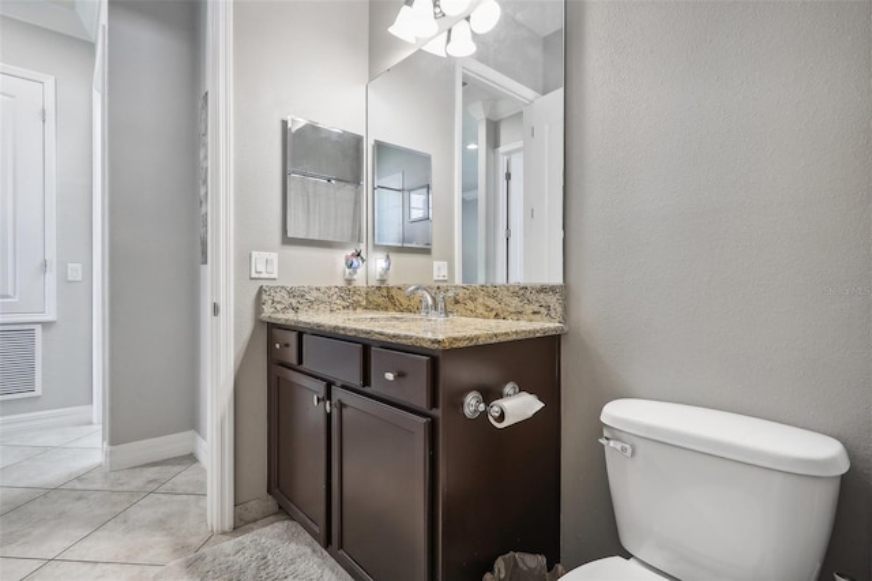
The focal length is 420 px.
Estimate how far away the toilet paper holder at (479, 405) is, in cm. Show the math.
Endpoints: (463, 413), (516, 382)
Real span ≈ 15.6 cm
Apparent span = √((516 − 463)² + (413 − 382)²) = 61 px
Distance = focal length × real span / apparent span = 420 × 15.6 / 61 = 107.4 cm
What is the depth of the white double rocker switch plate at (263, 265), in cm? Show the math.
Endpoints: (263, 251), (263, 279)
Real span ≈ 11.8 cm
Apparent span = 279 − 251 = 28 px
Distance = focal length × real span / apparent span = 420 × 11.8 / 28 = 177.0 cm
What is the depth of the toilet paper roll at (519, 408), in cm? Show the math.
Endpoints: (488, 420), (541, 401)
Real span ≈ 14.0 cm
Apparent span = √((541 − 488)² + (420 − 401)²) = 56 px
Distance = focal length × real span / apparent span = 420 × 14.0 / 56 = 105.0 cm
